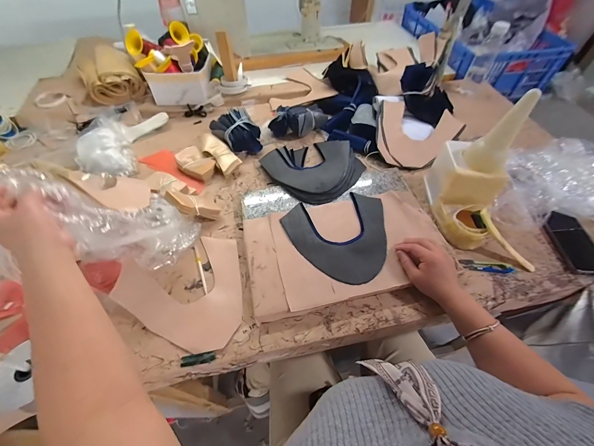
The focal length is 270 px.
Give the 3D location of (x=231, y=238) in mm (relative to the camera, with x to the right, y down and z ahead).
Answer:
(-140, 33, 582)

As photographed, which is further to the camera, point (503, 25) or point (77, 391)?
point (503, 25)

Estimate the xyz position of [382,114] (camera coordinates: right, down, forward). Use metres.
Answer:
(0.235, -0.297, 0.742)

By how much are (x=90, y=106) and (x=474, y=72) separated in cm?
121.5

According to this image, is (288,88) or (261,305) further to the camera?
(288,88)

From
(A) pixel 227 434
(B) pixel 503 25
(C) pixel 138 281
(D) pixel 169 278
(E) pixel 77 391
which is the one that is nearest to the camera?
(E) pixel 77 391

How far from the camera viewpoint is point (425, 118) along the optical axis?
2.571 ft

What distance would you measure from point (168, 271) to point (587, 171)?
3.198 ft

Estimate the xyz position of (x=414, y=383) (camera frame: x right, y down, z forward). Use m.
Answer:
(0.126, 0.172, 0.291)

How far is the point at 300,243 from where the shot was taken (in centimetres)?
54.4

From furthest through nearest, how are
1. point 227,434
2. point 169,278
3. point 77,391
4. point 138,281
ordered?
1. point 227,434
2. point 169,278
3. point 138,281
4. point 77,391

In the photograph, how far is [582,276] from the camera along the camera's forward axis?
0.527m

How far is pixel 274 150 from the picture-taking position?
0.726m

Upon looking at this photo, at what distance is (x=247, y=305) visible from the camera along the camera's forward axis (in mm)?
495

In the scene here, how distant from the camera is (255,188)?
662mm

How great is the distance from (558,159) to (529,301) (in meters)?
0.445

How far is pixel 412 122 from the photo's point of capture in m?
0.787

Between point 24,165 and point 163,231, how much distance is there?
529 millimetres

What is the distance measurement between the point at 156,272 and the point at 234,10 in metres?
0.886

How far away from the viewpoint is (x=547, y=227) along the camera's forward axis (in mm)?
594

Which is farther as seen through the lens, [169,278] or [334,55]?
[334,55]

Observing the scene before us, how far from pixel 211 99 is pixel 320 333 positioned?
74.8cm

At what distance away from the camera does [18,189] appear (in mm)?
351
